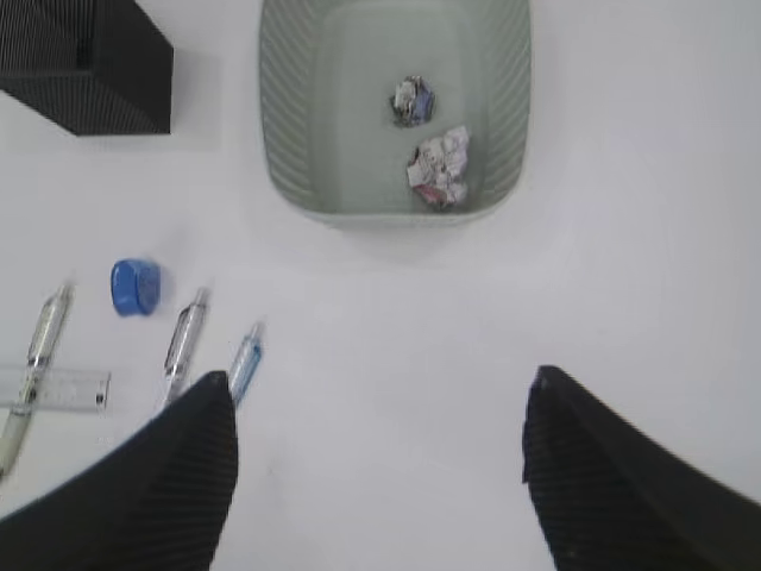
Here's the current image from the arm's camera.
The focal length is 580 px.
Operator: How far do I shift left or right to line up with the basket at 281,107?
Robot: Left: 5.6cm.
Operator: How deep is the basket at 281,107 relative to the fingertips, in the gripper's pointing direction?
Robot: 28.5cm.
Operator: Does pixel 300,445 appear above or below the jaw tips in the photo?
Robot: Below.
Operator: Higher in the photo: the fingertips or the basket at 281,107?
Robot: The basket at 281,107.
